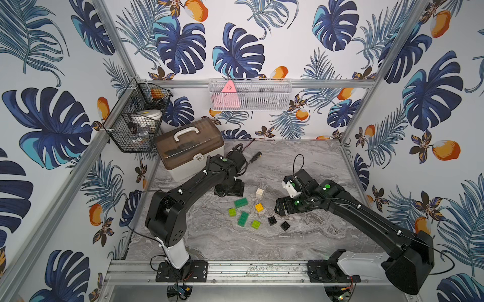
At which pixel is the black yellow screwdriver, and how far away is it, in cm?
(259, 154), 113.0 cm
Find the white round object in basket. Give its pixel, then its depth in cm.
(144, 117), 80.7 cm
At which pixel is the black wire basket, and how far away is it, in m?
(134, 121), 0.820 m
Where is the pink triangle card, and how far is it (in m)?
(228, 99), 0.888 m
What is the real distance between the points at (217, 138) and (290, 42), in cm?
54.7
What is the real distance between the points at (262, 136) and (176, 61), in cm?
65.5
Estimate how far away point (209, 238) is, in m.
0.848
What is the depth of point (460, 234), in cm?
57.3
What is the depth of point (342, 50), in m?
0.845
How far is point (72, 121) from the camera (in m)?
0.603
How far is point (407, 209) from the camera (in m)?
0.762
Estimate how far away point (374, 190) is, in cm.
97.2
